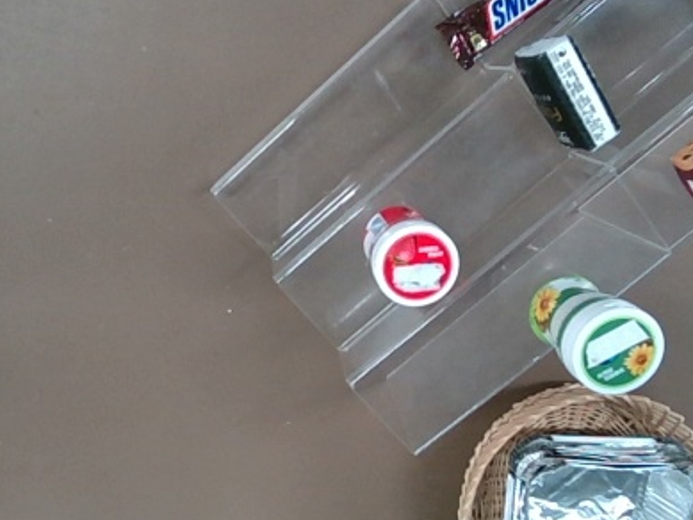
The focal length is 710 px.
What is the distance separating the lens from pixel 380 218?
449 millimetres

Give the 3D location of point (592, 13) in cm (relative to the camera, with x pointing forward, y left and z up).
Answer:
(56.2, -18.6, 18.7)

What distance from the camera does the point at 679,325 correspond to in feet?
2.12

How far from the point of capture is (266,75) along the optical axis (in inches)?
22.16

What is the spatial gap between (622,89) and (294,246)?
290mm

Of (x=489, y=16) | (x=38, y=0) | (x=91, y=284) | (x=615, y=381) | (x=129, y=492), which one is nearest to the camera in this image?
(x=615, y=381)

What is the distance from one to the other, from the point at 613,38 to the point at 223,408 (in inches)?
17.62

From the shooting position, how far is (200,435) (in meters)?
0.64

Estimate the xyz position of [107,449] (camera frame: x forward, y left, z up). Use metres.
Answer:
(0.633, 0.219, -0.175)

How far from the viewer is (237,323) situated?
61.2 centimetres

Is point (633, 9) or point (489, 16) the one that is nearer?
point (489, 16)

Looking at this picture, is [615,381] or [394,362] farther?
[394,362]

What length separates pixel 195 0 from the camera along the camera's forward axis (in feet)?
1.79

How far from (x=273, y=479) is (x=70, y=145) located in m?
0.35

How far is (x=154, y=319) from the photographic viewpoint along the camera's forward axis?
60.4 centimetres

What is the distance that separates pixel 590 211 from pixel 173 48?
0.34m

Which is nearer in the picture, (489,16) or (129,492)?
(489,16)

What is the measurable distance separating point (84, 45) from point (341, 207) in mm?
235

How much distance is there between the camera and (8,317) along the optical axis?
595 mm

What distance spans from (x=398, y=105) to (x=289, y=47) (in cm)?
9.7

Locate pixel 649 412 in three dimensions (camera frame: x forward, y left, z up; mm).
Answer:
(627, -263, -134)

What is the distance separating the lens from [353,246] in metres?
0.59

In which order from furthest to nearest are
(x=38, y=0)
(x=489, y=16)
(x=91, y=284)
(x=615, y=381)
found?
(x=91, y=284)
(x=38, y=0)
(x=489, y=16)
(x=615, y=381)
